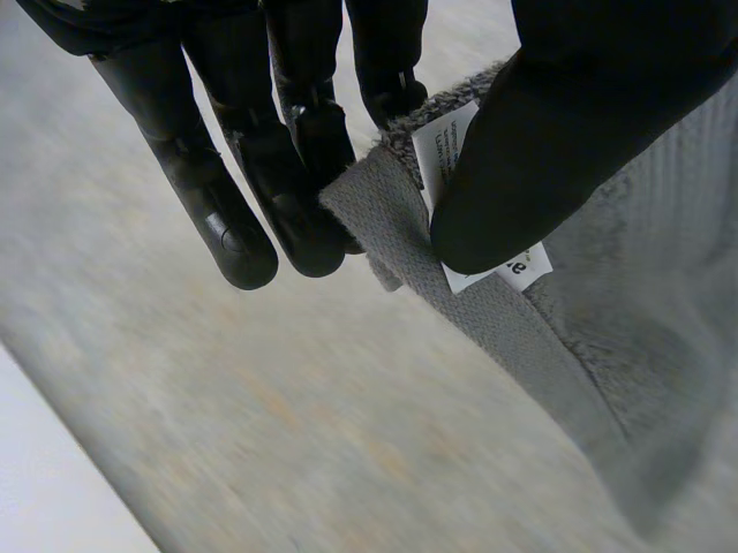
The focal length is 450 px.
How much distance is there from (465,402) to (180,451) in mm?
368

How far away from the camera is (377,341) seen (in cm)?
55.8

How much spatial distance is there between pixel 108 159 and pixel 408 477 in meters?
0.681

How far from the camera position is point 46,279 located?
707 millimetres

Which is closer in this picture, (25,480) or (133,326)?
(25,480)

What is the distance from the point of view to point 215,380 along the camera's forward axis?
0.595 m

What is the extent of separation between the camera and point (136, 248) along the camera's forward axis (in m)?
0.683

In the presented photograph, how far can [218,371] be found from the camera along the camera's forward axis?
1.960 ft

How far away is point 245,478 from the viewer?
0.551 meters

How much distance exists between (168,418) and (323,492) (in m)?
0.232

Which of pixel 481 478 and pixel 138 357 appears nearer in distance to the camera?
pixel 481 478

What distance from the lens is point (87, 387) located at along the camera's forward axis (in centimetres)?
63.7

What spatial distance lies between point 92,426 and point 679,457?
0.714 meters

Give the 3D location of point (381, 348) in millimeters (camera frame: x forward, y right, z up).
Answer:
(555, 13, -83)

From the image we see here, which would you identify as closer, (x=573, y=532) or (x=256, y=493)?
(x=573, y=532)

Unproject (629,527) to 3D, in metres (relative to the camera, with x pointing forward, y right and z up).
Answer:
(0.448, 0.258, -0.247)

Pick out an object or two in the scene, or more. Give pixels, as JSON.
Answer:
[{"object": "grey towel", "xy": [646, 346]}, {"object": "white label", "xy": [436, 146]}]

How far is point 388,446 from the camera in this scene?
522 mm
